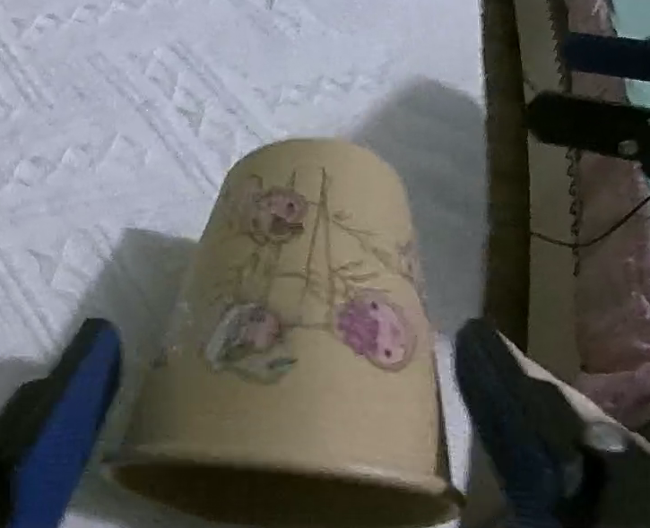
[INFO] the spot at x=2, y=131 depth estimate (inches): 6.5
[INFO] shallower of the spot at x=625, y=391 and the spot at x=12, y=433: spot at x=12, y=433
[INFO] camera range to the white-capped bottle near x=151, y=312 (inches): no white-capped bottle visible
